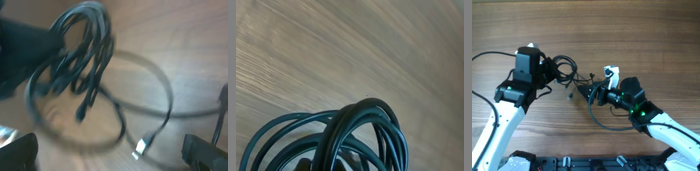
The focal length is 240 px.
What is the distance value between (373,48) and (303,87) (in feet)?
0.487

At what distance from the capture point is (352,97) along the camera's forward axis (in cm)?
36.2

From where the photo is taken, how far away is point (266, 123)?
0.270 m

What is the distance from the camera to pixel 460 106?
1.925 ft

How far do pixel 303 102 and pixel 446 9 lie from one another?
425 millimetres

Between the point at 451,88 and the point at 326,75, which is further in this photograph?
the point at 451,88

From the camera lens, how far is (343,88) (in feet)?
1.150

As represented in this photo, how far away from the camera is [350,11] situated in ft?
1.197

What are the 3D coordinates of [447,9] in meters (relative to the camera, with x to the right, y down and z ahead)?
(0.218, -0.173, 0.564)

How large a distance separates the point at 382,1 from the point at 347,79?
0.157 m

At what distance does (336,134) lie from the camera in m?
0.093

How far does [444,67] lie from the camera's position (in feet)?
1.788

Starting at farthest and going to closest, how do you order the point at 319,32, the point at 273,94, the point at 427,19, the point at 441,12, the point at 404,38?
the point at 441,12 > the point at 427,19 > the point at 404,38 > the point at 319,32 > the point at 273,94

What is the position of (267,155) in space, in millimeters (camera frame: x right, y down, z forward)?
(-97, 83, 268)

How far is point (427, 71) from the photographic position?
0.501 metres

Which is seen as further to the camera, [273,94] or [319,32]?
[319,32]

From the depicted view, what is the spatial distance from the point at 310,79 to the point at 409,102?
0.220m

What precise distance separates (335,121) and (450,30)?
54.3cm

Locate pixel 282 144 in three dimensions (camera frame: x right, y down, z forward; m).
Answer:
(-0.084, 0.073, 0.283)

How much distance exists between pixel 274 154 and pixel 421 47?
35.0cm

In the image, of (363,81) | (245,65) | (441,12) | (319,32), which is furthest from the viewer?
(441,12)

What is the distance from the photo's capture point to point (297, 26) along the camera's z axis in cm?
30.3

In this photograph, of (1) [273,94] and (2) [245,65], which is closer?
(2) [245,65]
